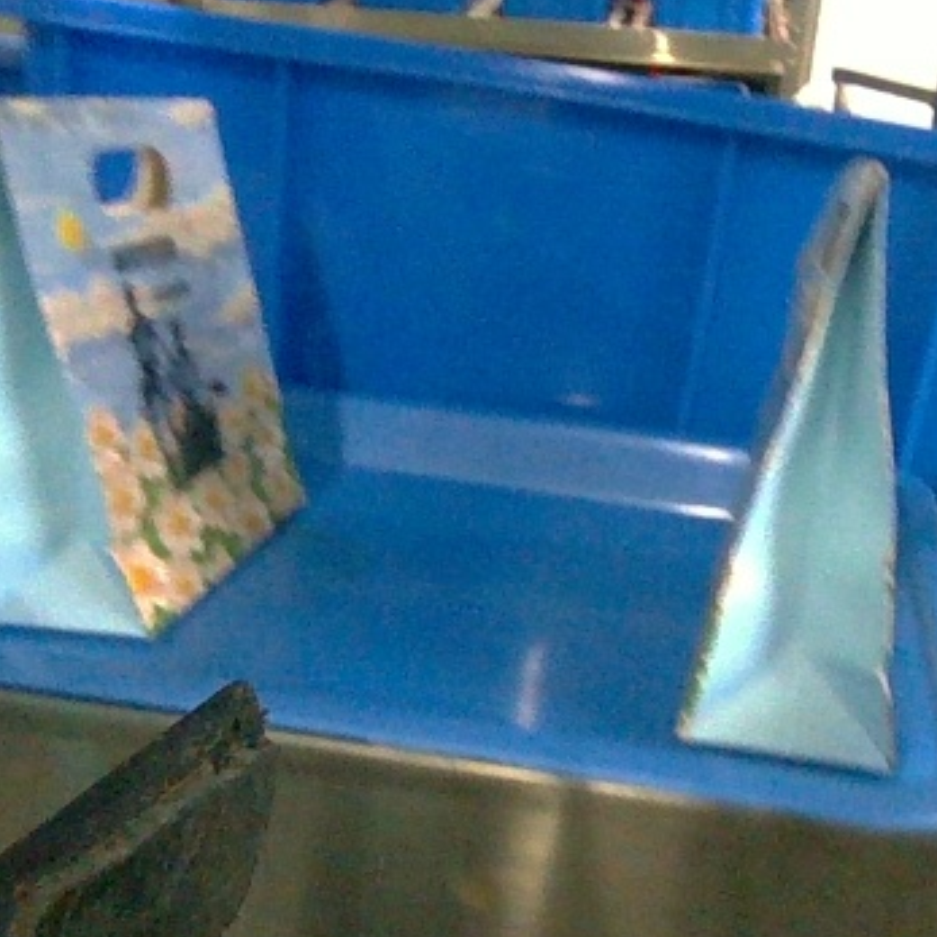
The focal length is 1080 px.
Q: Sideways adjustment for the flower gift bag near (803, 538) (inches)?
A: right 1.4
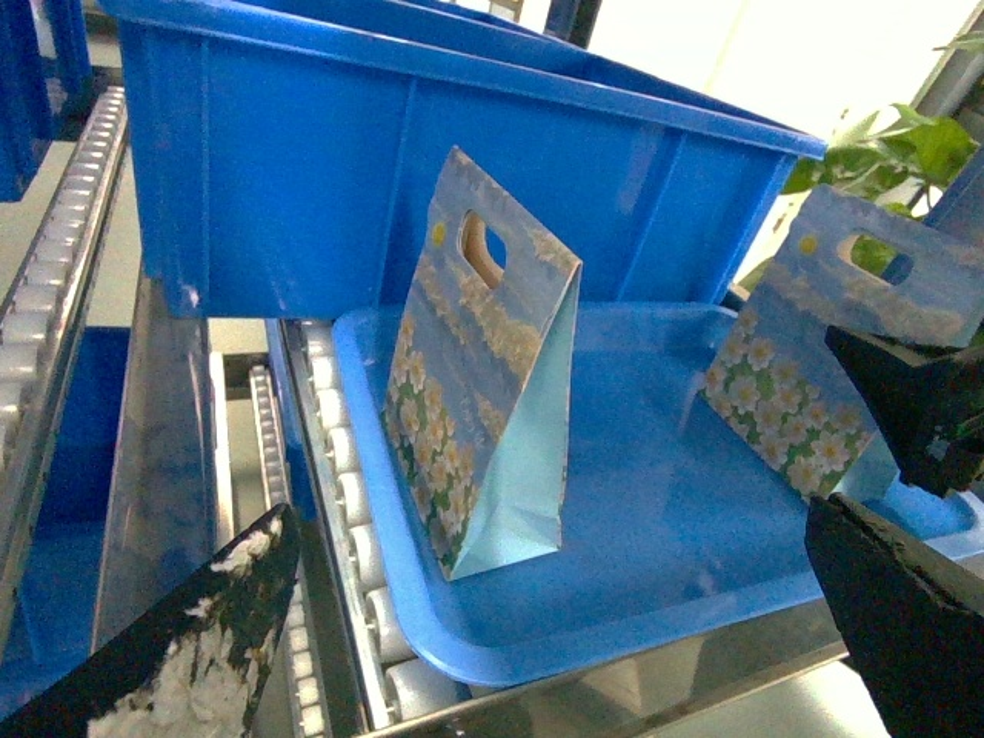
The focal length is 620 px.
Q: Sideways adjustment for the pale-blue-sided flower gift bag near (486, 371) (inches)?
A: left 0.6
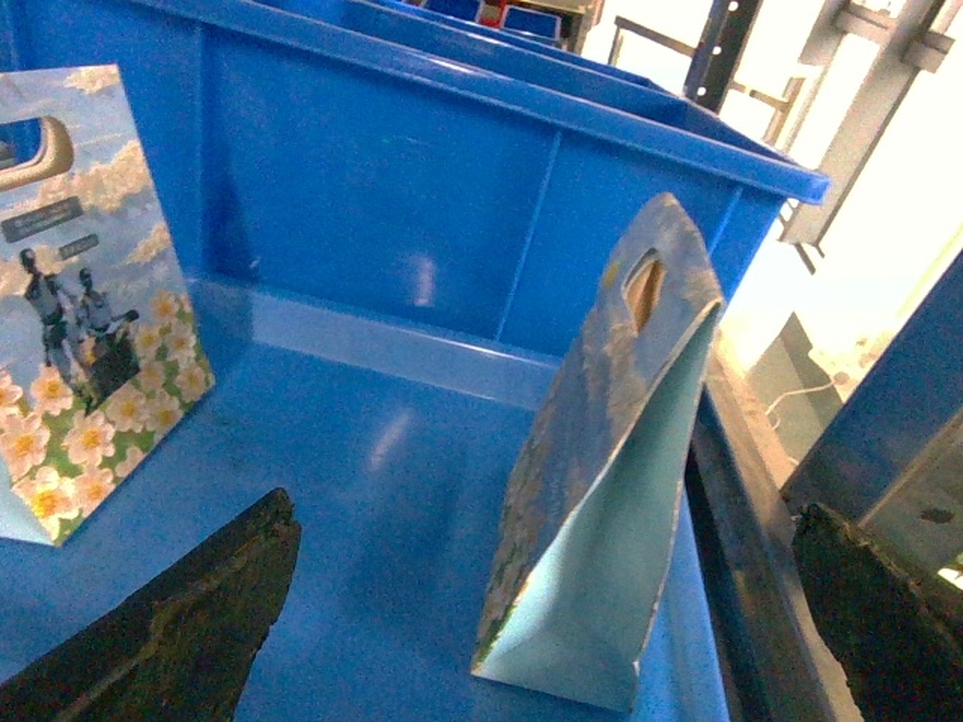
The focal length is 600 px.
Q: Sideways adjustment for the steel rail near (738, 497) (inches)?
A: right 4.5
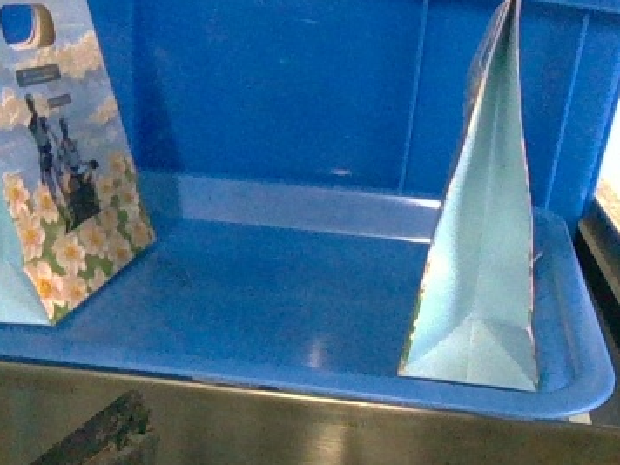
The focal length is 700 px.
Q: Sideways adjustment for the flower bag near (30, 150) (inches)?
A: left 6.9
